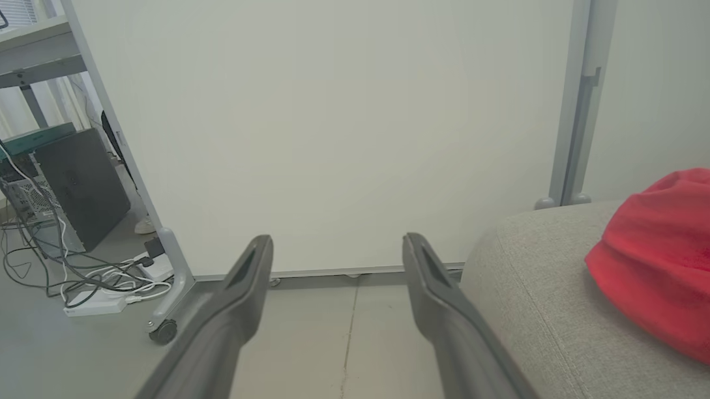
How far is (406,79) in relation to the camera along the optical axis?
0.64 m

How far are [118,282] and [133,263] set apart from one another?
0.08m

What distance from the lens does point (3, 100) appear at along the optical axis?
1.54 m

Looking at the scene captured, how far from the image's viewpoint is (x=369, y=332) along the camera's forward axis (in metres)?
0.74

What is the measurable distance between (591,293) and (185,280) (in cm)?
90.0

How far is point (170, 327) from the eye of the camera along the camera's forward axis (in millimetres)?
783

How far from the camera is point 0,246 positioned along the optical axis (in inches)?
54.56

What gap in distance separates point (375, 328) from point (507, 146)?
49.2 cm

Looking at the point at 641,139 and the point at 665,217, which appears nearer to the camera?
the point at 665,217

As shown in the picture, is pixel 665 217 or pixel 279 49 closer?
pixel 665 217

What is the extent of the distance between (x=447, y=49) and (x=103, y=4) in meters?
0.68

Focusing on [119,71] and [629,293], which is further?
[119,71]

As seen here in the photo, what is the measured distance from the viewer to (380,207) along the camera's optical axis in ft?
2.52

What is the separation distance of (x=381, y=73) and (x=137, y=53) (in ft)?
1.66

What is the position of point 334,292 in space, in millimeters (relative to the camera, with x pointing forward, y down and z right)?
(880, 251, -59)

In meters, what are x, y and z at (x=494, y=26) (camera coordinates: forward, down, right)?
(0.591, -0.318, 0.255)

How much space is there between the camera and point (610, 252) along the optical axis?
28.8 cm

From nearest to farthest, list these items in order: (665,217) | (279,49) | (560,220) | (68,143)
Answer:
(665,217) → (560,220) → (279,49) → (68,143)

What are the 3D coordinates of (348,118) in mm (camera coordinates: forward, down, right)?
(674, -171, -15)

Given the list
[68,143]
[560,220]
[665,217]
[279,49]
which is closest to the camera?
[665,217]

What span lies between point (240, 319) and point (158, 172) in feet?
2.64

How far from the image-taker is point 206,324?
74 mm

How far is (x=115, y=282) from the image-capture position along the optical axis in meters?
1.01
